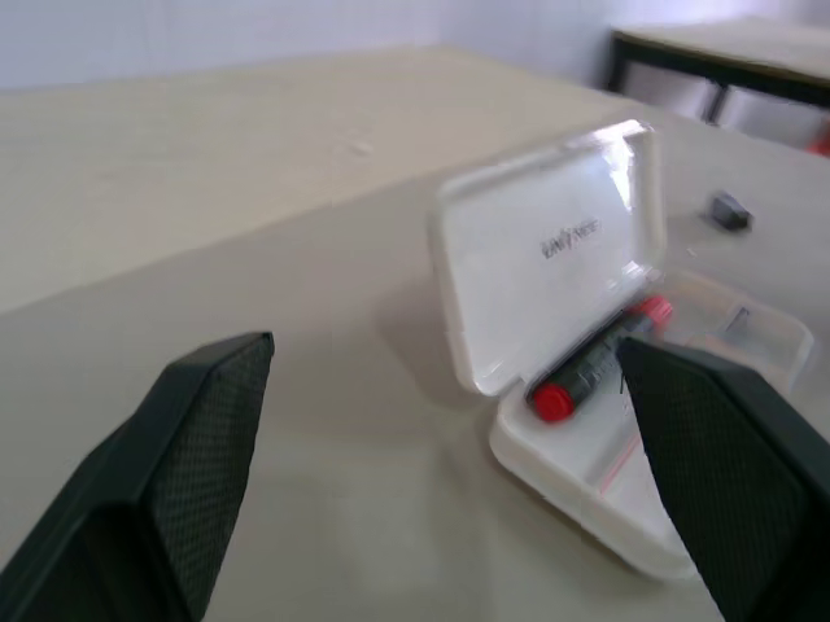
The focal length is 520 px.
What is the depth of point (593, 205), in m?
0.253
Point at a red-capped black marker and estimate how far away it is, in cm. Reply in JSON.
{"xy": [558, 395], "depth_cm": 21.4}
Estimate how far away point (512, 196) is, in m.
0.214
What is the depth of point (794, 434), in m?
0.063
